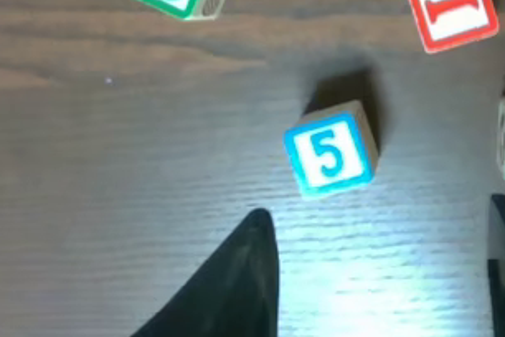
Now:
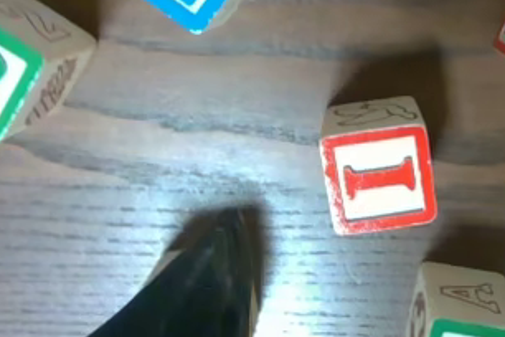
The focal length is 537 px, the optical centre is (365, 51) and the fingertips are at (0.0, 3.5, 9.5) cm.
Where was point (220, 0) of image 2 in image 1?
out of view
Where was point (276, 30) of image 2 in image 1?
out of view
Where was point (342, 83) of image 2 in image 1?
out of view
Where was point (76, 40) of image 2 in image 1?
out of view
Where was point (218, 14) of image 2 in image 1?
out of view
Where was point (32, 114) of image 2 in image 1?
[206, 7]
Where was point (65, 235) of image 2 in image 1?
[231, 113]
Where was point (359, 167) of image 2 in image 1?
[436, 0]
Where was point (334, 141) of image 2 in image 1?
out of view
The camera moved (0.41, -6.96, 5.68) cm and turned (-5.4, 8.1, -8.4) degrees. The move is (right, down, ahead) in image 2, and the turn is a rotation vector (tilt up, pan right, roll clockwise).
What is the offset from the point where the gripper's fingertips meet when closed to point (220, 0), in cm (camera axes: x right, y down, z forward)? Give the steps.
Same point in image 1: out of view, so can't triangulate
Depth by eye ~ 14.0 cm
Right of the camera = (x - centre x) * depth / focal length = (220 - 365) * 14.0 / 537 = -3.8 cm
Down from the camera = (y - centre y) * depth / focal length = (0 - 51) * 14.0 / 537 = -1.3 cm
Offset = (right, down, depth) - fingertips = (-3.8, -1.3, 14.0) - (0.0, 3.5, 9.5) = (-3.8, -4.8, 4.5) cm
Would the fingertips close on that exact spot? no
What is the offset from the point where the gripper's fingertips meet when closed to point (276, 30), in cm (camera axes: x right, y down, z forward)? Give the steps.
Same point in image 1: out of view, so can't triangulate
Depth by eye ~ 17.2 cm
Right of the camera = (x - centre x) * depth / focal length = (276 - 365) * 17.2 / 537 = -2.9 cm
Down from the camera = (y - centre y) * depth / focal length = (30 - 51) * 17.2 / 537 = -0.7 cm
Offset = (right, down, depth) - fingertips = (-2.9, -0.7, 17.2) - (0.0, 3.5, 9.5) = (-2.9, -4.2, 7.7) cm
Would the fingertips close on that exact spot? no
